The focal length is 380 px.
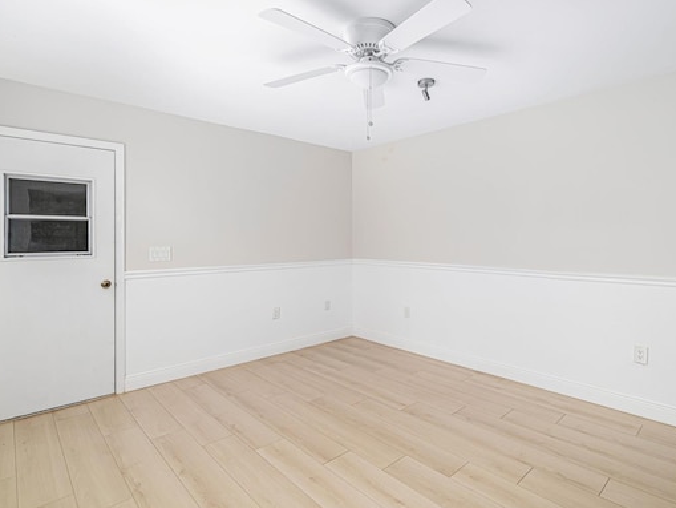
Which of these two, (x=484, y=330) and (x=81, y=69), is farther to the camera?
(x=484, y=330)

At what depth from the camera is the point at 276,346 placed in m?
4.30

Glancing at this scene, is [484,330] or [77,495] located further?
[484,330]

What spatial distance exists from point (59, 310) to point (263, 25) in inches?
102

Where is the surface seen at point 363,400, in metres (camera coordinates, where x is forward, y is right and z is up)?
(3.11, 0.21, -1.18)

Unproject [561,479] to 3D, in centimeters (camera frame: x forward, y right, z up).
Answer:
(207, 121, -122)

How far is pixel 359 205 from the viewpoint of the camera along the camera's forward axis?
4.97m

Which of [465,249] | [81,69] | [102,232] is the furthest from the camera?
[465,249]

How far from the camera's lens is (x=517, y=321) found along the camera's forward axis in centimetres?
347

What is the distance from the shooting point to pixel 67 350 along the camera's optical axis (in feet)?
9.97

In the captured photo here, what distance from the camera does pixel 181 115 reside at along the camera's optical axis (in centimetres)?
353

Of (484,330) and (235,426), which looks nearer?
(235,426)

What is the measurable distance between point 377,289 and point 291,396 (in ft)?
6.37

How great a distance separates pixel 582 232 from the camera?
3.06 metres

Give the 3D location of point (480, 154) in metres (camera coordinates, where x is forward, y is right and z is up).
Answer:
(3.69, 1.38, 0.96)

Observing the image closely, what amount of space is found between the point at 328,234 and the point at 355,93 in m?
2.08

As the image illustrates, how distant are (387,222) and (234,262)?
1.84m

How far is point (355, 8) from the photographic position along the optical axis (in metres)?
1.90

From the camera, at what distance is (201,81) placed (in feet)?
9.19

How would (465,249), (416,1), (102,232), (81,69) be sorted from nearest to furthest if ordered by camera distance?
1. (416,1)
2. (81,69)
3. (102,232)
4. (465,249)

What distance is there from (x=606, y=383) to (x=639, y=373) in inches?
9.7

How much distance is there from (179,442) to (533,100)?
3689mm

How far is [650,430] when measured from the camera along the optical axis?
8.46 ft
